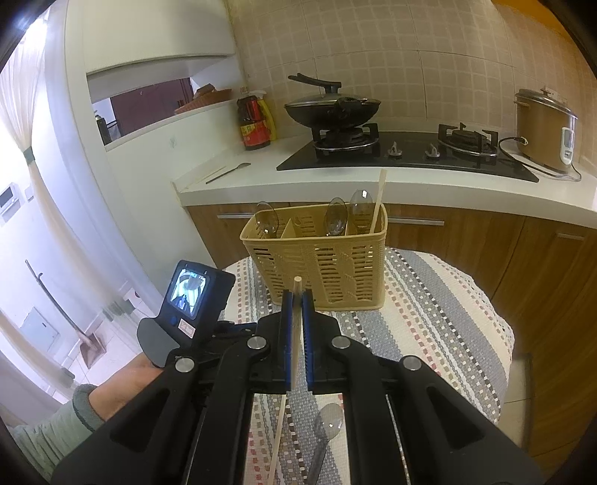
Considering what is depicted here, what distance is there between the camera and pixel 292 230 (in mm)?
339

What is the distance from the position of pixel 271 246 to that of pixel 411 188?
0.995ft

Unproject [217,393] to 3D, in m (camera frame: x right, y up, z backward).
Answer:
(-0.023, -0.044, -0.053)

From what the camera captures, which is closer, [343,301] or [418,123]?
[343,301]

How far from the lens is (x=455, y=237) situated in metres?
0.436

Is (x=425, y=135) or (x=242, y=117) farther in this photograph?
(x=242, y=117)

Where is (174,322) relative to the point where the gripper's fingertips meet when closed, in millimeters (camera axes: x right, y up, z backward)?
(-129, -46, -75)

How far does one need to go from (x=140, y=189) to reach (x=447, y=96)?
1.154 metres

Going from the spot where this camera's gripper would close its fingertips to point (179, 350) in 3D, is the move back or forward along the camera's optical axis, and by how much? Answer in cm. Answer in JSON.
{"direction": "forward", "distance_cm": 4.5}

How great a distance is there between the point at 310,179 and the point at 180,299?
0.377 metres

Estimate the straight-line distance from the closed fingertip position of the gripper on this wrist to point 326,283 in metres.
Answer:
0.183

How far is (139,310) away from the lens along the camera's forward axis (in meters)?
0.838

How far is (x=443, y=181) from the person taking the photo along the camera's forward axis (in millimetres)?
380

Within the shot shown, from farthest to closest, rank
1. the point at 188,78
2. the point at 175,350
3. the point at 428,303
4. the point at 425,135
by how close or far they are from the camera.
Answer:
the point at 188,78 > the point at 425,135 > the point at 428,303 > the point at 175,350

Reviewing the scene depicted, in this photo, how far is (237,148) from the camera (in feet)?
3.067

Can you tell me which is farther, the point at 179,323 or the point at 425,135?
the point at 425,135

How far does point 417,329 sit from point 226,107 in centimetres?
101.5

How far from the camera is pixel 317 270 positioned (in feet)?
0.965

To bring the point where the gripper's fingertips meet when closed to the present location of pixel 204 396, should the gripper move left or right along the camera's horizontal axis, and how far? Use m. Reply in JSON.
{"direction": "left", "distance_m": 0.033}

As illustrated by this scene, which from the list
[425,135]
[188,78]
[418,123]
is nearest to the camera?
[425,135]

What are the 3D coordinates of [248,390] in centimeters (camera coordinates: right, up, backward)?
(-1.5, -4.6, -6.0)

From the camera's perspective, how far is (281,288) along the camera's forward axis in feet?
1.137

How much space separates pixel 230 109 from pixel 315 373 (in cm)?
105.2

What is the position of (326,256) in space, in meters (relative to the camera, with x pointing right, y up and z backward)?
(0.034, -0.016, -0.274)

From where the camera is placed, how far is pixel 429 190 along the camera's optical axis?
0.390 meters

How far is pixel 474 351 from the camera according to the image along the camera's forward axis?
0.705ft

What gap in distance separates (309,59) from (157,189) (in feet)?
2.636
